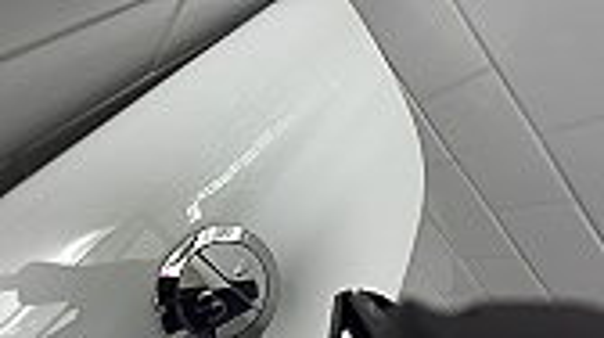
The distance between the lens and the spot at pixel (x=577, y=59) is 0.249m.
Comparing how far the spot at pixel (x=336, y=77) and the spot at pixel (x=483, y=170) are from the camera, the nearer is the spot at pixel (x=336, y=77).
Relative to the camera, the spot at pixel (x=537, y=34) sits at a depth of 0.253m.
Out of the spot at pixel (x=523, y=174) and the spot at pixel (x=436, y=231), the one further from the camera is the spot at pixel (x=436, y=231).
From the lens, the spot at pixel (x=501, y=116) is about 0.305m away.
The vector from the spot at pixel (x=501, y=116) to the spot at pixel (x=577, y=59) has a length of 0.070m.
